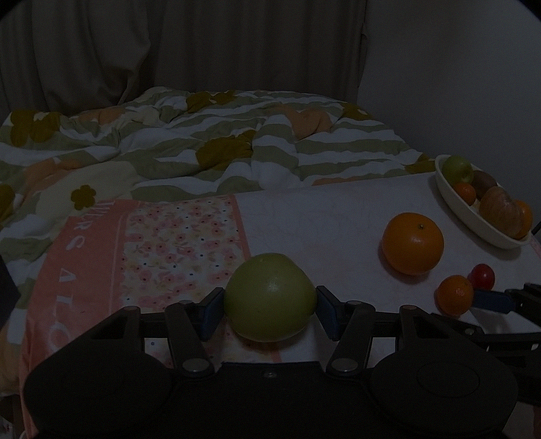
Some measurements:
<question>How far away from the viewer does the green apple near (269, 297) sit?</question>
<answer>About 12.6 centimeters</answer>
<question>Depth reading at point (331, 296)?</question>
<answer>About 13.1 centimeters</answer>
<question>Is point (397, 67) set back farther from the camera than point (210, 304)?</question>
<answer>Yes</answer>
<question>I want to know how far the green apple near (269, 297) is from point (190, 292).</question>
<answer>About 7.7 centimeters</answer>
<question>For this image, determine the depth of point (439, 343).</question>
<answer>About 6.3 centimeters</answer>
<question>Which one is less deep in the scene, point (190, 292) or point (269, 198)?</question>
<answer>Point (190, 292)</answer>
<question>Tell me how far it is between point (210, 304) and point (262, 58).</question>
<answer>About 132.7 centimeters</answer>
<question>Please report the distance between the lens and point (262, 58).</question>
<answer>About 105.7 centimeters</answer>
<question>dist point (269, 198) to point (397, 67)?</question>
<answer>About 114.3 centimeters</answer>
